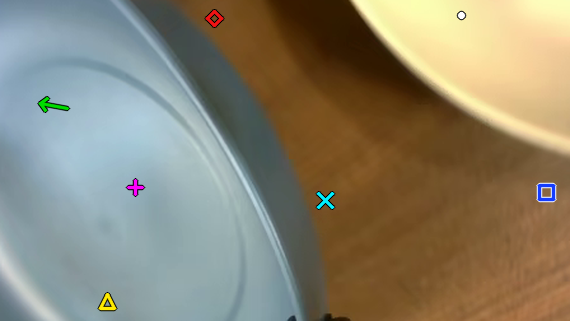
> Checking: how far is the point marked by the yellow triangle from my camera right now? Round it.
5 inches.
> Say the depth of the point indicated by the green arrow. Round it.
5 inches.
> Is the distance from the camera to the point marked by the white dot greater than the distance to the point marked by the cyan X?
No.
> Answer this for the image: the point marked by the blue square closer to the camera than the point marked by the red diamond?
Yes.
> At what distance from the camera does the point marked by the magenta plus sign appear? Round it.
5 inches.
